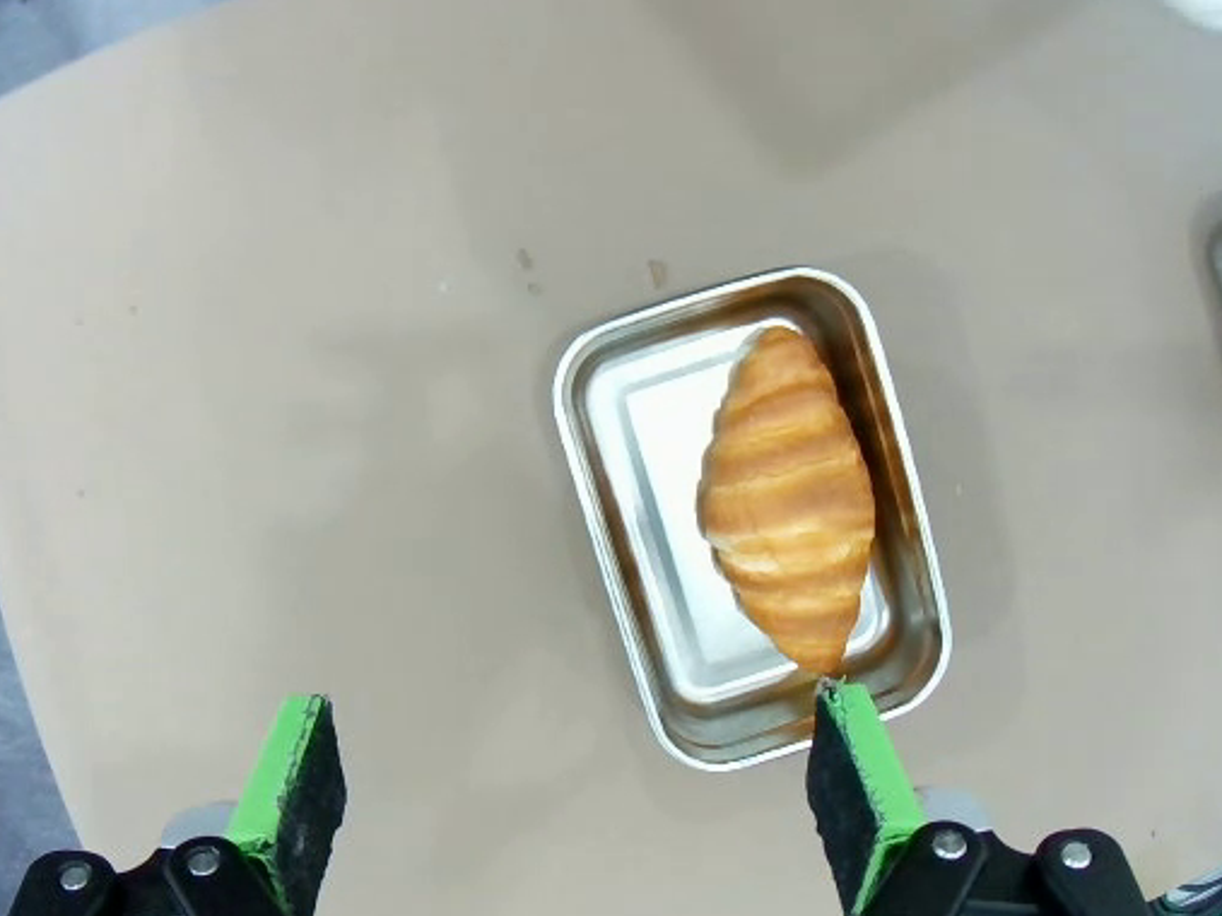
gripper opening for the bread located at (784, 495): 7.0 cm.
the bread located at (784, 495) major axis length: 13.5 cm.
the container located at (639, 382) distance from viewpoint: 36.9 cm.
